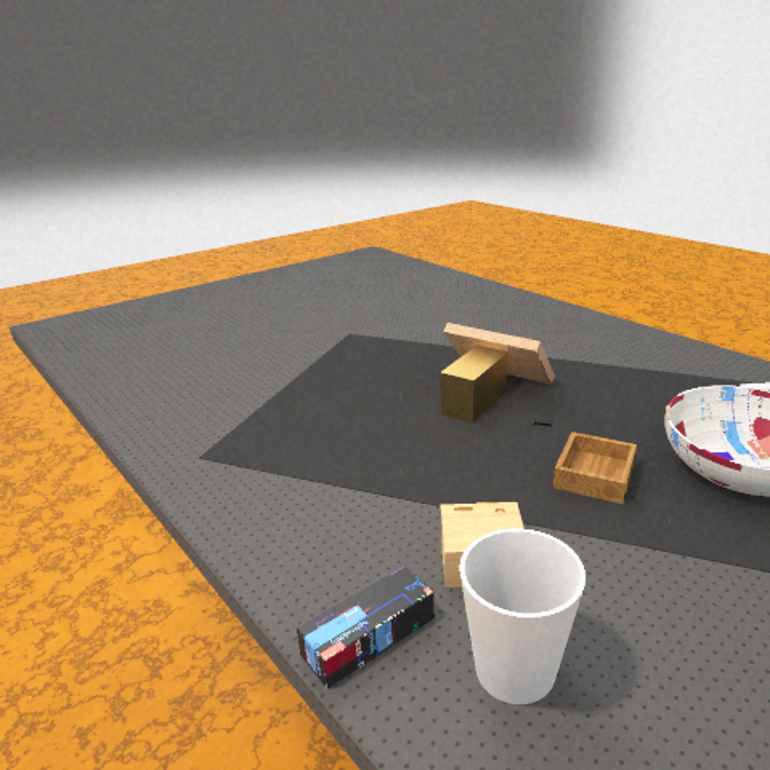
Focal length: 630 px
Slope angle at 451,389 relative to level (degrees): 90 deg
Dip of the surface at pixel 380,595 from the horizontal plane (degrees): 0 deg
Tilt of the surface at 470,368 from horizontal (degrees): 1 deg
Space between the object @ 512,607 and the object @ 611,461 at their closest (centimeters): 18.8cm
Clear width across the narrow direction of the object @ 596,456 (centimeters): 5.8cm
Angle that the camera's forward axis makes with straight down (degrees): 64 deg
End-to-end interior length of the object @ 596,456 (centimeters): 6.5cm
